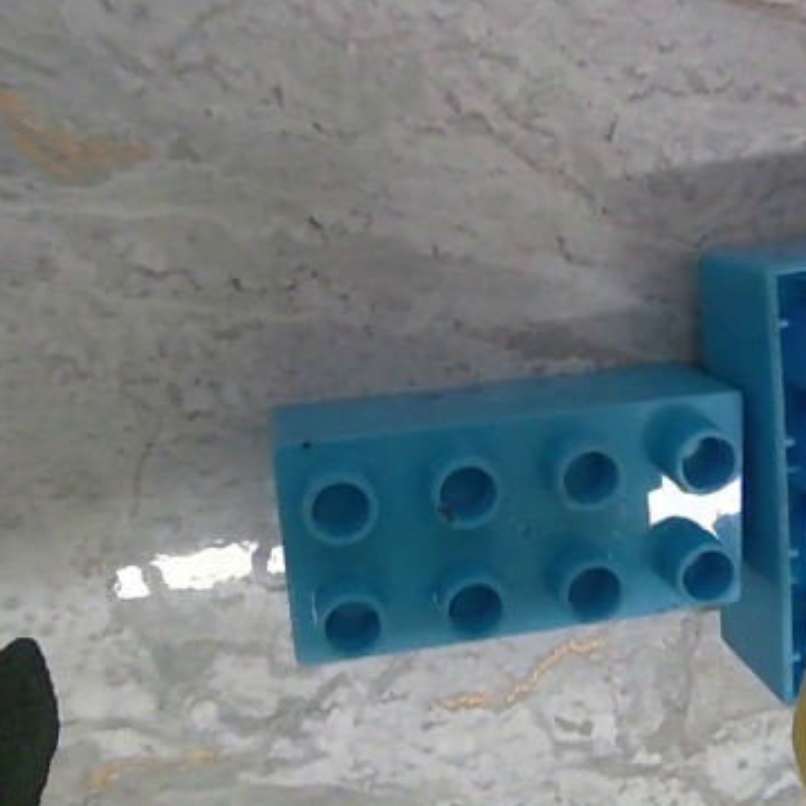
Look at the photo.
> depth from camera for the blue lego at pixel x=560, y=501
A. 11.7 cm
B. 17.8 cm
A.
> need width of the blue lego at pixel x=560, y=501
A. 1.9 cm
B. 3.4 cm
B.
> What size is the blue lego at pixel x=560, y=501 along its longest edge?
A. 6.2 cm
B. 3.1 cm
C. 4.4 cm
A.
